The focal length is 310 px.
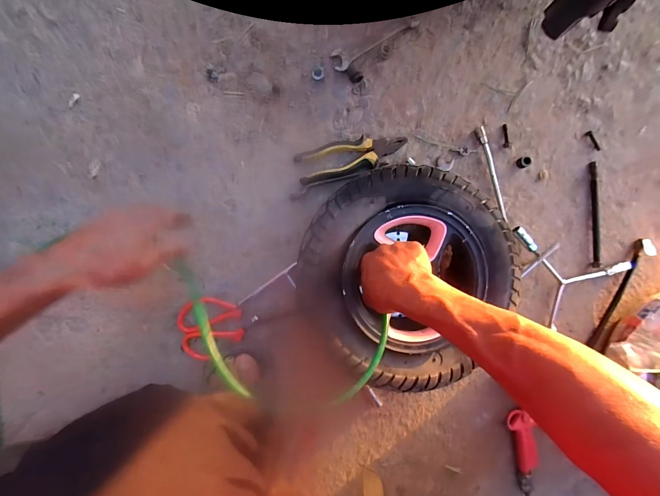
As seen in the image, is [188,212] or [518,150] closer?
[188,212]

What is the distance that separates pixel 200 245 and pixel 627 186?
800 millimetres

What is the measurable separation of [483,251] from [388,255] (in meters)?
0.177

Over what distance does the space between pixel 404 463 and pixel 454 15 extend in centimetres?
81.0

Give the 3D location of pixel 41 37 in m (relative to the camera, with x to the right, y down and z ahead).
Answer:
(-0.454, -0.330, 0.482)

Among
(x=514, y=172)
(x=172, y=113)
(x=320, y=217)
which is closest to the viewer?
(x=320, y=217)

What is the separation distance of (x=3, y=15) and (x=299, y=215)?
1.807 feet

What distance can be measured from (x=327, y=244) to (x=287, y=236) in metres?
0.115

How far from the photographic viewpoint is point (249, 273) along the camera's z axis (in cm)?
51.9

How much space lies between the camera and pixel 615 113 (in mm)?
589

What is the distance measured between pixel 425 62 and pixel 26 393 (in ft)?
2.818

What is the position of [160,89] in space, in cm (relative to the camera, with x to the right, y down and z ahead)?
(-27.7, -25.9, 50.0)

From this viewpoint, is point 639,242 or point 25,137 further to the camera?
point 639,242

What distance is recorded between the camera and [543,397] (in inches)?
8.90

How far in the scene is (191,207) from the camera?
0.504 m

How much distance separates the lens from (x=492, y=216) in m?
0.461

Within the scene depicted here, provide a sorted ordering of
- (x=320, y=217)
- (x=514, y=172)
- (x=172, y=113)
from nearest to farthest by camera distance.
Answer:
(x=320, y=217) < (x=172, y=113) < (x=514, y=172)

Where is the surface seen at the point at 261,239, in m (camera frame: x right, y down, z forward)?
(-0.117, -0.015, 0.525)

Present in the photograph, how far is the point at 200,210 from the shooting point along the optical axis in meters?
0.507

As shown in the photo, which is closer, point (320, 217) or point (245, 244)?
point (320, 217)

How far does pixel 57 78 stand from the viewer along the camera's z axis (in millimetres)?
486

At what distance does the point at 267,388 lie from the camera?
503 millimetres

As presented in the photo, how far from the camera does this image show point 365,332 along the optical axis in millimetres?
443
